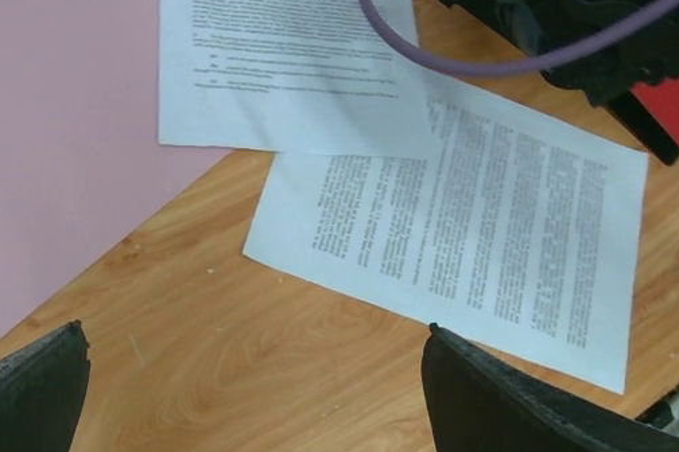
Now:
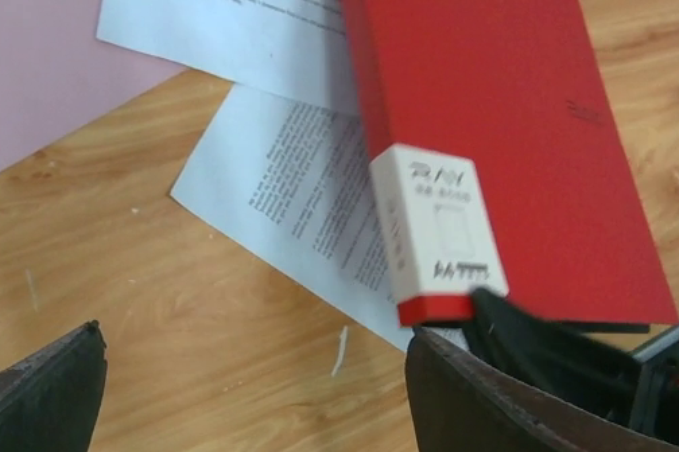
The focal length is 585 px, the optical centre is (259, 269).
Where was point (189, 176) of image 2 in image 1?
[255, 234]
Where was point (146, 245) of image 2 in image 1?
[225, 297]
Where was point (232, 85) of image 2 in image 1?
[274, 154]
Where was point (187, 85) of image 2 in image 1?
[236, 162]
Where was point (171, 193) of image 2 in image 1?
[243, 250]
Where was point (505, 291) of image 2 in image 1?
moved
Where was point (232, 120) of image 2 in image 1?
[278, 182]
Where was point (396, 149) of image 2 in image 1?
moved
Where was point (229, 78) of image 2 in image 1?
[271, 150]
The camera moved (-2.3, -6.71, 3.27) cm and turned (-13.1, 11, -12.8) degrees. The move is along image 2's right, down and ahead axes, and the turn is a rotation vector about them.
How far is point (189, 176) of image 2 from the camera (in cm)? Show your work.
In image 1: (255, 234)
Lens distortion: small
With the camera's turn undone = (255, 234) rotated by (13.1, -11, 12.8) degrees = (163, 81)
Shift in y = 81 - 176 = -95 px
Pixels from centre = 81 - 269 = -188 px
Depth = (focal length * move down - pixels from centre * move ahead) / shift = (585 * (-6.71) - (-188) * 3.27) / (-95) = (-3925.35 - (-614.76)) / (-95) = -3310.59 / (-95) = 34.8 cm
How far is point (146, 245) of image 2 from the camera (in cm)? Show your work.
In image 1: (225, 297)
Lens distortion: small
With the camera's turn undone = (225, 297) rotated by (13.1, -11, 12.8) degrees = (118, 140)
Shift in y = 140 - 245 = -105 px
Pixels from centre = 140 - 269 = -129 px
Depth = (focal length * move down - pixels from centre * move ahead) / shift = (585 * (-6.71) - (-129) * 3.27) / (-105) = (-3925.35 - (-421.83)) / (-105) = -3503.52 / (-105) = 33.4 cm
